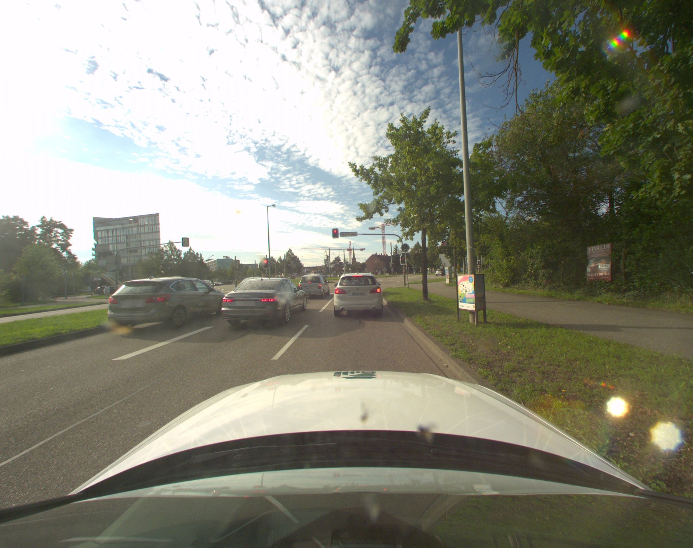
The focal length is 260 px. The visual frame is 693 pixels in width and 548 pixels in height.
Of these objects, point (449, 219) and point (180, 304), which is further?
point (449, 219)

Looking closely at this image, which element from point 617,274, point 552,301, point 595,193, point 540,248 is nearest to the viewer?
point 595,193

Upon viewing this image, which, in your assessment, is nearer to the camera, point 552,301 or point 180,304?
point 180,304

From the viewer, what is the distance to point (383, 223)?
10.8 m

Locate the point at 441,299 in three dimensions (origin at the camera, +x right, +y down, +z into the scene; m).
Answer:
(3.95, 1.19, 11.43)

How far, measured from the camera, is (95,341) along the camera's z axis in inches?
259

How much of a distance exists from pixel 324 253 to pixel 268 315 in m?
35.2

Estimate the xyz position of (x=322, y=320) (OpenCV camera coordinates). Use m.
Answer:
(-0.97, 1.59, 8.74)

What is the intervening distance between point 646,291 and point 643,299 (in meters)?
0.27

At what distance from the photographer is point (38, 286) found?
1071 inches

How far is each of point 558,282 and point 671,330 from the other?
20.3ft

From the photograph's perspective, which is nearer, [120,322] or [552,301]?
[120,322]

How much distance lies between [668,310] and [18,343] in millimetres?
15223

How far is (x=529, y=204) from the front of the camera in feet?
34.4

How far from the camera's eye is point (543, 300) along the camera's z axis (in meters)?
9.41

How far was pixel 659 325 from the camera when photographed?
16.8 feet

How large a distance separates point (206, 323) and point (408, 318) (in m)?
6.50

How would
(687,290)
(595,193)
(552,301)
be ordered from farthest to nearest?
1. (552,301)
2. (595,193)
3. (687,290)

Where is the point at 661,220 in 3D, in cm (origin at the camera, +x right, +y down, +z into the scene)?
(806, -134, 674)

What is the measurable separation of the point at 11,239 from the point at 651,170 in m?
80.2

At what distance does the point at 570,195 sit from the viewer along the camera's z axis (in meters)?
9.85

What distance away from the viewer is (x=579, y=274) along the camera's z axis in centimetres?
952

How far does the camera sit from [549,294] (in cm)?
1023
